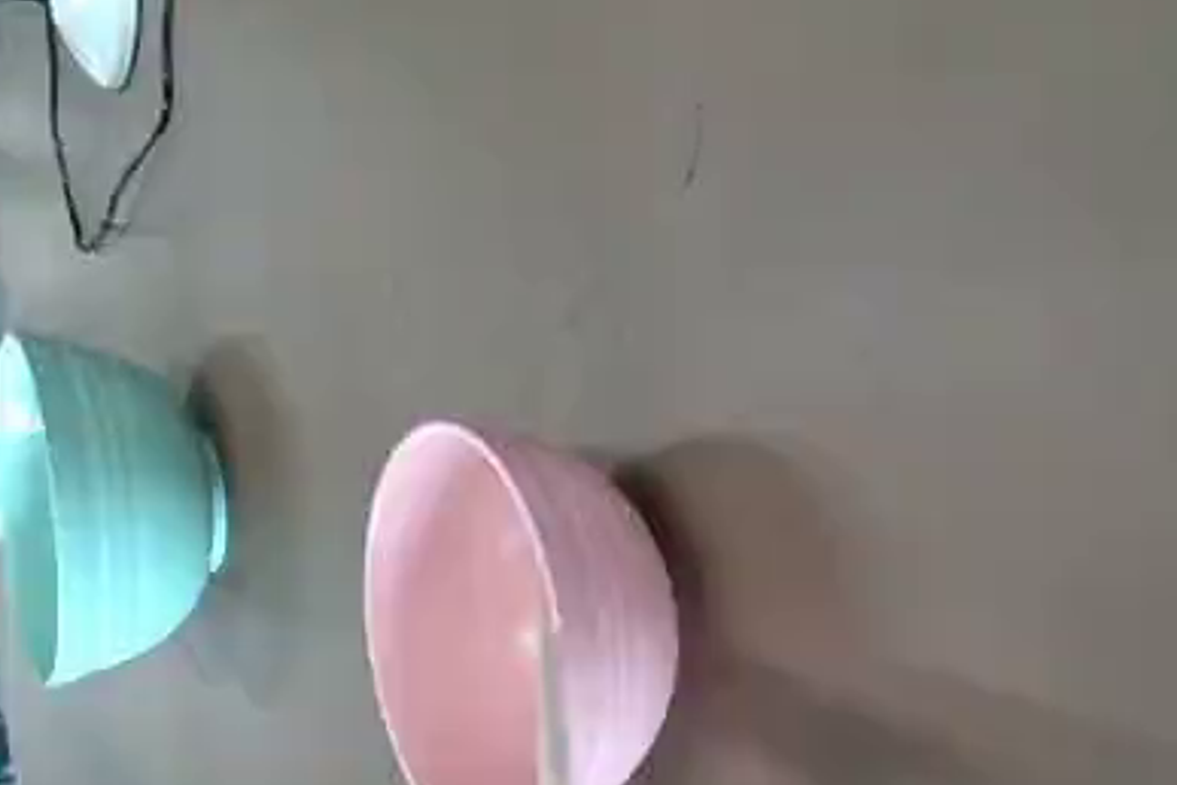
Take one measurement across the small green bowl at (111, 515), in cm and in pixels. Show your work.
True size: about 16.6 cm
Edges: (111, 357), (111, 664)
Apparent size = 664 - 357 = 307 px
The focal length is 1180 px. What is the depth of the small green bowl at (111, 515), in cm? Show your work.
Depth = focal length * true size / apparent size = 1180 * 16.6 / 307 = 63.8 cm
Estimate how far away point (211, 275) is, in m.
0.663
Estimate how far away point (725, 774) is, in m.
0.323
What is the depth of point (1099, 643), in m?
0.225
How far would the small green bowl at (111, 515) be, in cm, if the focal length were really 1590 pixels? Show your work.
Depth = focal length * true size / apparent size = 1590 * 16.6 / 307 = 86.0 cm
